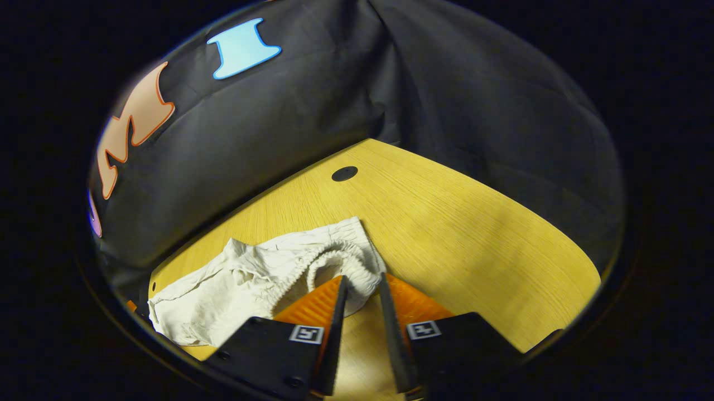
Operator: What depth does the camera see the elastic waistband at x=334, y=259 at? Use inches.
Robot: The depth is 5.6 in.
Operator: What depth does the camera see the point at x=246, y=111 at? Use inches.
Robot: The depth is 10.7 in.
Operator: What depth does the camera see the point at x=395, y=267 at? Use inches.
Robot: The depth is 7.0 in.
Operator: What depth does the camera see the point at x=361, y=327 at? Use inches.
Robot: The depth is 5.0 in.
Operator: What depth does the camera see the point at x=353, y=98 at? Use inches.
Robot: The depth is 15.0 in.
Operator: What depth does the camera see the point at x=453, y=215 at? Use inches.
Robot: The depth is 8.2 in.
